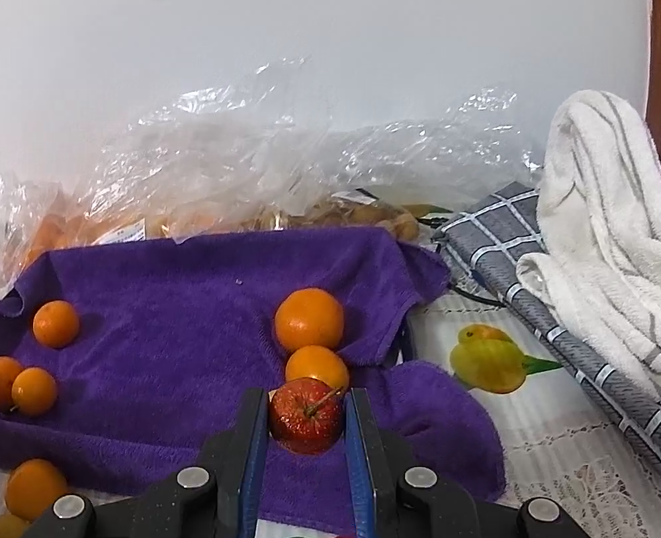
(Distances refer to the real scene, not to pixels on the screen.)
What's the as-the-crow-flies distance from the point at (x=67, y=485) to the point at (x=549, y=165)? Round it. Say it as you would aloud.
Forty-two centimetres.
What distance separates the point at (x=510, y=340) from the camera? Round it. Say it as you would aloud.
Twenty-five centimetres.
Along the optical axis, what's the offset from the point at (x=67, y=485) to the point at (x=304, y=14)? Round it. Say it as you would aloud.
Eighteen centimetres.
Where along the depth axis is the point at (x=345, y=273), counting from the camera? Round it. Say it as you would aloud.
Thirty centimetres.
